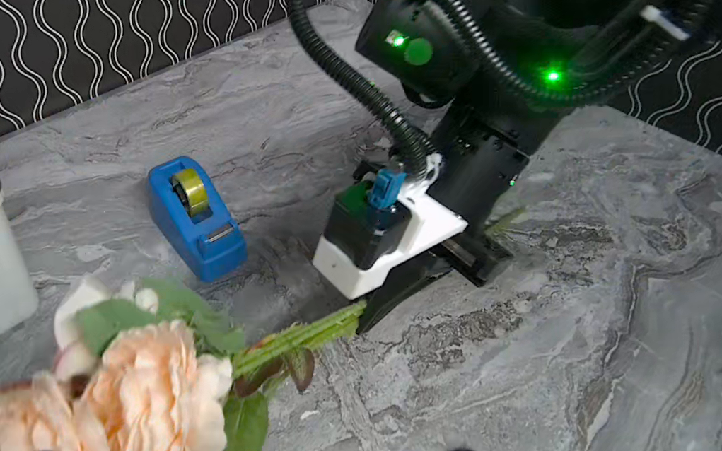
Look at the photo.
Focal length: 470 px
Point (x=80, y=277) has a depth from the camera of 15.1 in.
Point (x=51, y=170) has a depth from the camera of 17.7 in.
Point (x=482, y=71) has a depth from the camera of 11.3 in.
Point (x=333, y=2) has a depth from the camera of 30.7 in.
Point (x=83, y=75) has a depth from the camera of 21.5 in.
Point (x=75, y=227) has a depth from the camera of 16.3 in.
